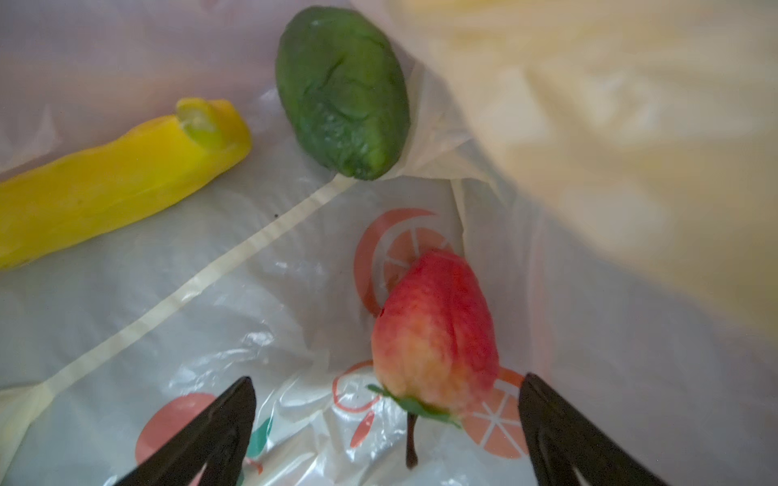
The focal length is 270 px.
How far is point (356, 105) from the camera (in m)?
0.112
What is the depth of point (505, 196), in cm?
17.1
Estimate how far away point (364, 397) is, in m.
0.148
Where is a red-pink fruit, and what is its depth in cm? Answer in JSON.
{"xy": [436, 332], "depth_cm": 11.4}
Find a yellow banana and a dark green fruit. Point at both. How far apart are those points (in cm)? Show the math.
Yellow banana: pixel (105, 189), depth ≈ 12.1 cm
Dark green fruit: pixel (343, 92), depth ≈ 11.1 cm
Gap in the image plane ≈ 11.3 cm
Depth gap = 12.1 - 11.1 = 1.0 cm
Straight-line distance = √(gap in the image plane² + depth gap²) = √(11.3² + 1.0²) = 11.3 cm
